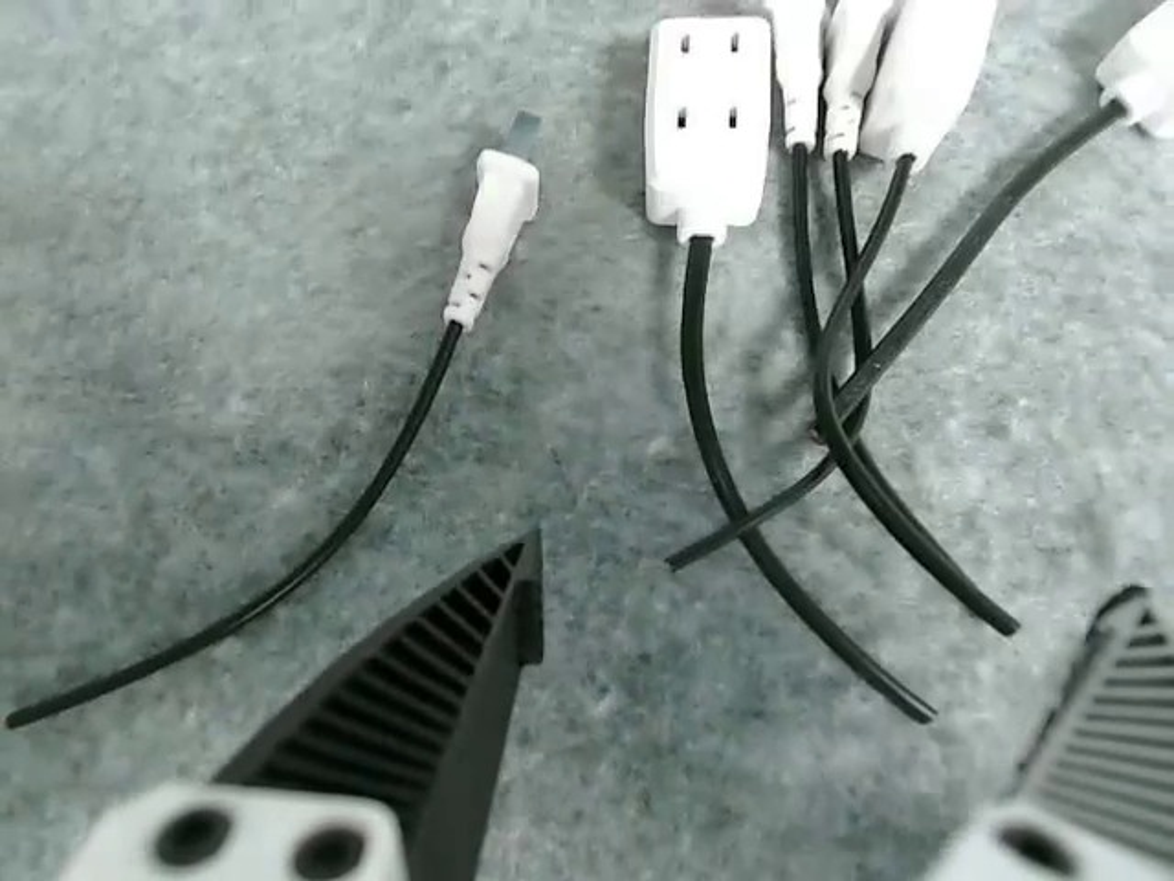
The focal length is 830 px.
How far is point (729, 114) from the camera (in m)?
0.195
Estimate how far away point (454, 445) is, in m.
0.189
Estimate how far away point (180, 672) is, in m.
0.172
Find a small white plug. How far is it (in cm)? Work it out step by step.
Pixel: (507, 178)
Edges: (478, 315), (523, 112)
Span in pixels = √((523 − 478)² + (315 − 112)²) = 208 px
Actual span ≈ 5.0 cm
Depth = focal length × actual span ÷ span in pixels = 830 × 5.0 ÷ 208 = 20.0 cm
